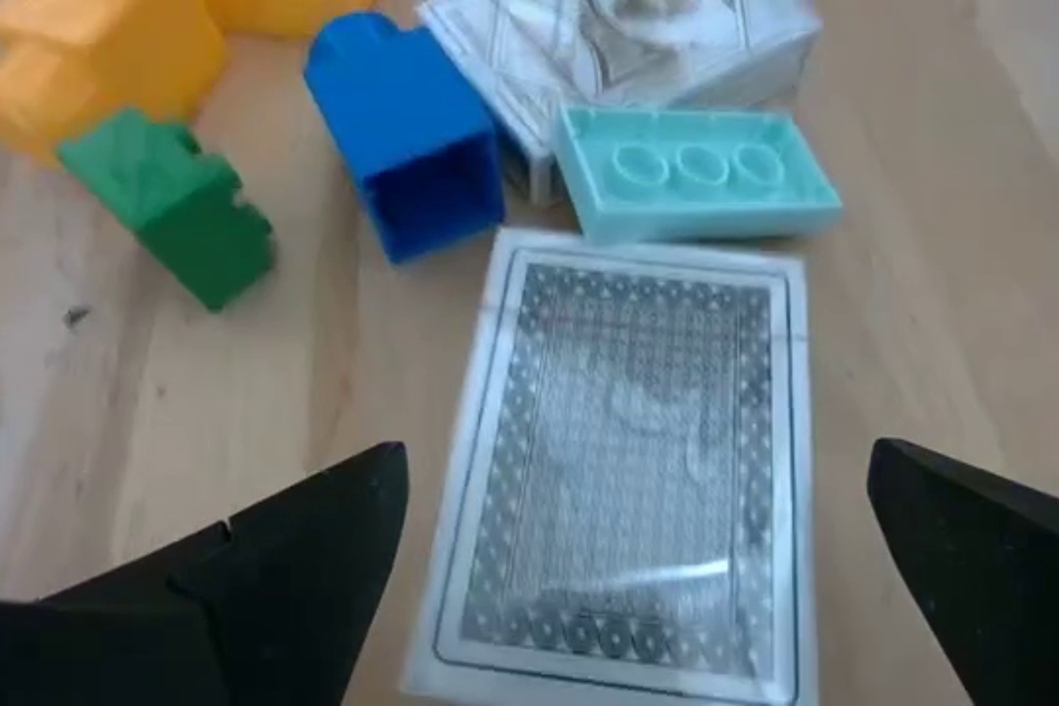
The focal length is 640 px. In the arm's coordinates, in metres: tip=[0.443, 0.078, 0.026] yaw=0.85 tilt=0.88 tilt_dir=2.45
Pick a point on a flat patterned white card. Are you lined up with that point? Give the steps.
Flat patterned white card: pixel (620, 471)
Spot straight below the gripper: (636, 476)
Gap right in the picture: about -0.003 m
Gap up in the picture: about 0.000 m
Picture right, in the arm's axes = (cos(yaw), sin(yaw)) = (cos(0.85), sin(0.85)) = (0.660, 0.751)
Picture up, in the arm's axes = (-sin(yaw), cos(yaw)) = (-0.751, 0.660)
Move = gap right * picture right + gap up * picture up = -0.003 * (0.660, 0.751) + 0.000 * (-0.751, 0.660) = (-0.002, -0.002) m
New position = tip + move = (0.443, 0.078) + (-0.002, -0.002) = (0.441, 0.076) m
Length of the move = sqrt((-0.002)^2 + (-0.002)^2) = 0.003 m
Lined up (within 0.02 m)? 0.003 < 0.02, so yes
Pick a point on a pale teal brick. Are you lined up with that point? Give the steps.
Pale teal brick: pixel (701, 171)
Spot straight below the gripper: (636, 476)
Gap right in the picture: about 0.019 m
Gap up in the picture: about 0.074 m
Picture right, in the arm's axes = (cos(yaw), sin(yaw)) = (cos(0.85), sin(0.85)) = (0.660, 0.751)
Picture up, in the arm's axes = (-sin(yaw), cos(yaw)) = (-0.751, 0.660)
Move = gap right * picture right + gap up * picture up = 0.019 * (0.660, 0.751) + 0.074 * (-0.751, 0.660) = (-0.043, 0.063) m
New position = tip + move = (0.443, 0.078) + (-0.043, 0.063) = (0.400, 0.141) m
Length of the move = sqrt((-0.043)^2 + 0.063^2) = 0.076 m
Lined up (within 0.02 m)? 0.076 >= 0.02, so no
